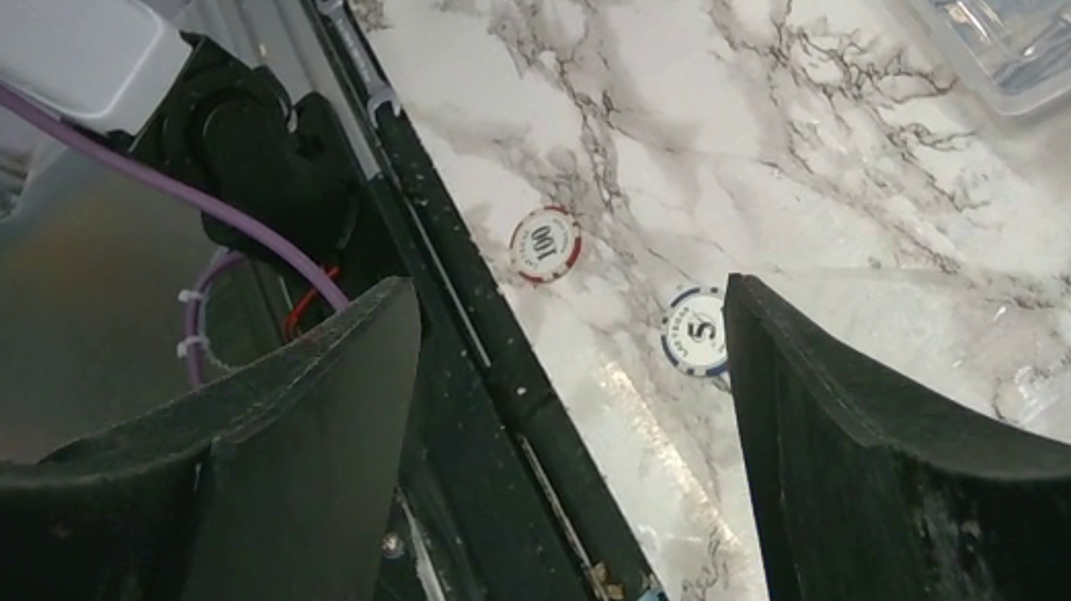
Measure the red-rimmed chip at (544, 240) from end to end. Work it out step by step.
Real size ~ 3.9 cm
Endpoints: (540, 207), (550, 281)
Size in the image = sqrt((550 - 540)**2 + (281 - 207)**2) = 75 px
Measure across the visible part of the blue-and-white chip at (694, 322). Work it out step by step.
Real size ~ 3.9 cm
Endpoints: (694, 288), (694, 376)
Size in the image = 376 - 288 = 88 px
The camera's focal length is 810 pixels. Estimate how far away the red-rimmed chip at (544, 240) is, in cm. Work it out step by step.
Distance from the camera = focal length * real size / size in the image = 810 * 3.9 / 75 = 42.1 cm
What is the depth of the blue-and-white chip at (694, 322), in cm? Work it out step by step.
Distance from the camera = focal length * real size / size in the image = 810 * 3.9 / 88 = 35.9 cm
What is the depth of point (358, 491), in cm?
10.8
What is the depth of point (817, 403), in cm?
8.7
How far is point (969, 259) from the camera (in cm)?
32.2
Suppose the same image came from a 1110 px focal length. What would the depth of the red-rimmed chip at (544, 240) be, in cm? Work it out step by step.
Distance from the camera = focal length * real size / size in the image = 1110 * 3.9 / 75 = 57.7 cm
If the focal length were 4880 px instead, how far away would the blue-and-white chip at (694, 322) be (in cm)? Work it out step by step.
Distance from the camera = focal length * real size / size in the image = 4880 * 3.9 / 88 = 216.3 cm
